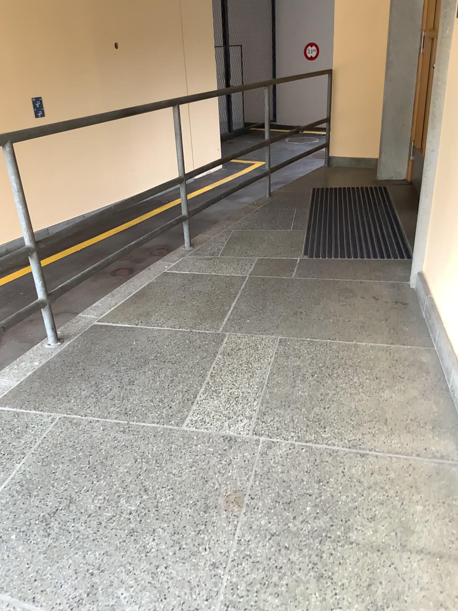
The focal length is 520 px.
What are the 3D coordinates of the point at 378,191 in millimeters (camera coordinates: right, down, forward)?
(1320, -1007, 4542)

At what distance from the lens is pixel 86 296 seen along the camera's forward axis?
8.30ft

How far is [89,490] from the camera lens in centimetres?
158

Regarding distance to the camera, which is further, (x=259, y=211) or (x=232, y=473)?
(x=259, y=211)

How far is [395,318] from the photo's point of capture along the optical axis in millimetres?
2452

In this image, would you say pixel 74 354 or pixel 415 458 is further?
pixel 74 354

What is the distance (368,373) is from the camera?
2.06m

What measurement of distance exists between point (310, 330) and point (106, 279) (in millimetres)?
1080

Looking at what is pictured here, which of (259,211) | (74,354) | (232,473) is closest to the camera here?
(232,473)

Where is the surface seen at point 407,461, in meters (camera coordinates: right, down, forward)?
(0.56, 0.49, 1.62)

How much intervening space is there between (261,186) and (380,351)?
8.83 ft

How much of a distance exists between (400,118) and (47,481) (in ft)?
13.6

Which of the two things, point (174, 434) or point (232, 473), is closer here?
point (232, 473)

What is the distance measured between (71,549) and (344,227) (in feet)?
9.44

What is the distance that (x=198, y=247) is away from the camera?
3477 mm

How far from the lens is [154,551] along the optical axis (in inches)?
54.3

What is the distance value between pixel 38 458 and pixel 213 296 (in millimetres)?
1330

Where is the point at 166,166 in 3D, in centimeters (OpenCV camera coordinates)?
(-38, -84, 311)

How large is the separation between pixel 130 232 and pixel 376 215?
201 centimetres

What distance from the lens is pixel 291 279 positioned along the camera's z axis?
294 centimetres

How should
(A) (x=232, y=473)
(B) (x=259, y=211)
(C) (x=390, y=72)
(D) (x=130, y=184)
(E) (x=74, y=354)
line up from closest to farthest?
(A) (x=232, y=473)
(E) (x=74, y=354)
(D) (x=130, y=184)
(B) (x=259, y=211)
(C) (x=390, y=72)

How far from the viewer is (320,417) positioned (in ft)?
6.03

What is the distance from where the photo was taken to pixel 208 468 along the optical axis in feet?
5.38
